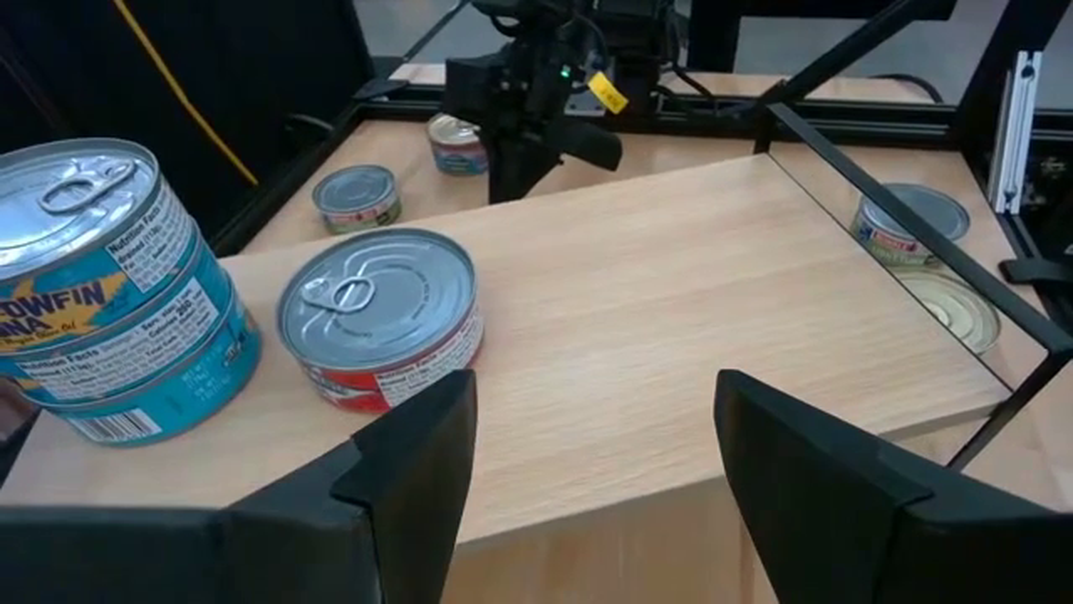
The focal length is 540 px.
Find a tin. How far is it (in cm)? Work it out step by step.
Location: (378, 319)
Endpoints: (298, 363), (473, 264)
Size in the image = √((473 − 298)² + (363 − 264)²) = 201 px
True size ≈ 8.5 cm
Distance from the camera = focal length × true size ÷ size in the image = 540 × 8.5 ÷ 201 = 22.8 cm
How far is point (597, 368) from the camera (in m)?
0.248
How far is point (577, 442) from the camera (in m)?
0.223
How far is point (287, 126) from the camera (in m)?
0.718
